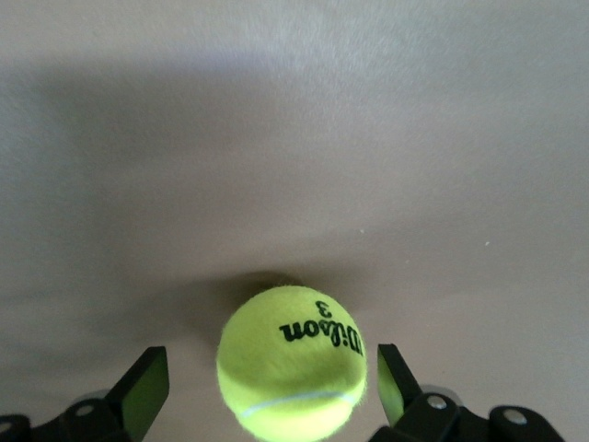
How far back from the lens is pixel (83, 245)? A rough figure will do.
16 centimetres

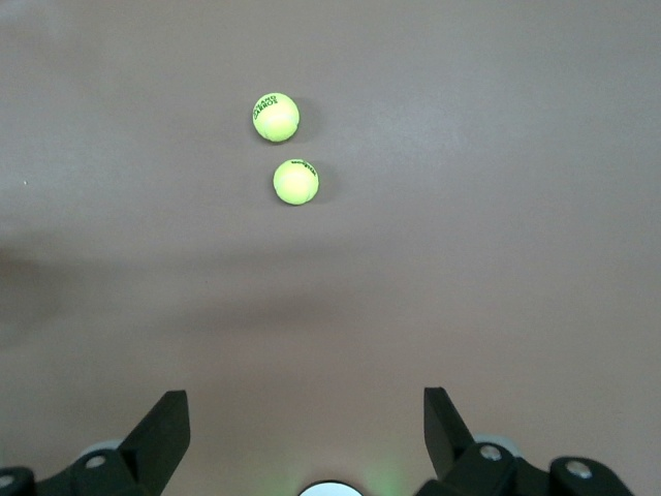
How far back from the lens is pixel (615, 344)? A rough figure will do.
67 centimetres

